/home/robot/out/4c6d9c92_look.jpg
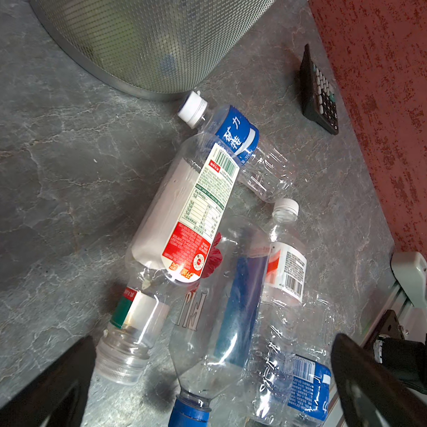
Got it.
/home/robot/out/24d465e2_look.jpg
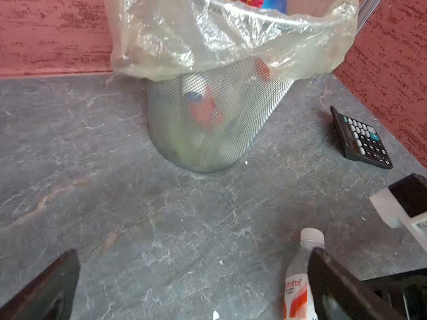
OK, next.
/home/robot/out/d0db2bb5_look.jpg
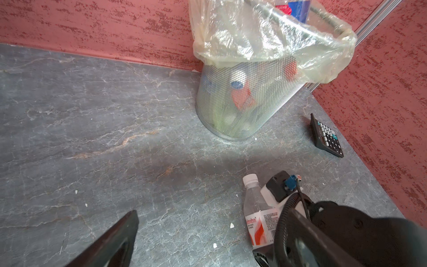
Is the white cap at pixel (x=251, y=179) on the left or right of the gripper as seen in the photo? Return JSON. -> {"result": "right"}
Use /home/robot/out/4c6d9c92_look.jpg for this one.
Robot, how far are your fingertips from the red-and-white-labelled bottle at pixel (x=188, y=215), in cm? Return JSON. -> {"result_cm": 11.9}
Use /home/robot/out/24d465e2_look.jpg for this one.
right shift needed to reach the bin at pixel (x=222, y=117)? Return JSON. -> {"result": true}
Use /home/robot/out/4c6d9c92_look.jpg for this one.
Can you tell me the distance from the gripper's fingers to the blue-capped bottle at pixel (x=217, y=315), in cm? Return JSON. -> {"result_cm": 11.5}
